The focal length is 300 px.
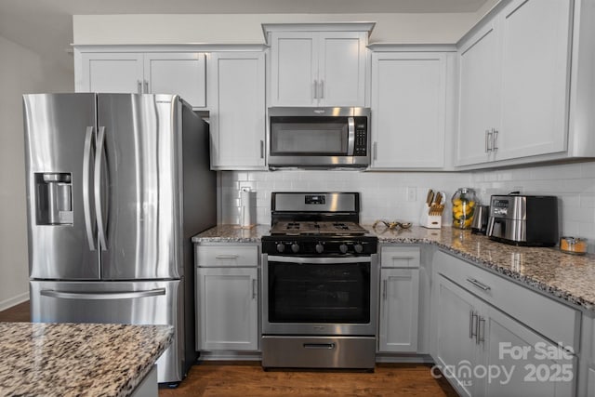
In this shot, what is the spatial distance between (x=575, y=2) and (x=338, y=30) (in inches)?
55.5

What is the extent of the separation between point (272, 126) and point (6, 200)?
3.13 m

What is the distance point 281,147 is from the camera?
2312 millimetres

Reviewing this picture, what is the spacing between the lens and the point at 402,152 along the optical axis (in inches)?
95.0

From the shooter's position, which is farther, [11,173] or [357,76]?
[11,173]

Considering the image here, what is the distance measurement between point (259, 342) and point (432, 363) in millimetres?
1287

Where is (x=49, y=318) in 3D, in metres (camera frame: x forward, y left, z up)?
(1.94, 1.63, -0.79)

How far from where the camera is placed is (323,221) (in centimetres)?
264

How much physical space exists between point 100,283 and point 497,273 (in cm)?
226

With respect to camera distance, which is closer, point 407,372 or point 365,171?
point 407,372

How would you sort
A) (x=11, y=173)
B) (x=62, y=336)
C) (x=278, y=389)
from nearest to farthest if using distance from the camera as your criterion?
1. (x=62, y=336)
2. (x=278, y=389)
3. (x=11, y=173)

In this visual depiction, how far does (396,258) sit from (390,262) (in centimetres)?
6

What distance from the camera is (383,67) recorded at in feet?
7.70

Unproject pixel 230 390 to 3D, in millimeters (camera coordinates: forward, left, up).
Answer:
(1925, 439, -1247)

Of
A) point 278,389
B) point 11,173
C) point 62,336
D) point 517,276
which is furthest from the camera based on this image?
point 11,173

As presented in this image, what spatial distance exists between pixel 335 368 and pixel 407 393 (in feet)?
1.59

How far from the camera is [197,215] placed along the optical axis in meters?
2.19

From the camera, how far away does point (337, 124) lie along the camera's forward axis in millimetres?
2307

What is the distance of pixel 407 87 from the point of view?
2369 mm

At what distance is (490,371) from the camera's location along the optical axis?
140 cm

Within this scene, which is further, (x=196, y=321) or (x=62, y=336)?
(x=196, y=321)

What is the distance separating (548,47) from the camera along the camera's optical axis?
147cm

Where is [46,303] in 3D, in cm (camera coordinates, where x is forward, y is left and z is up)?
(192, 163, -68)
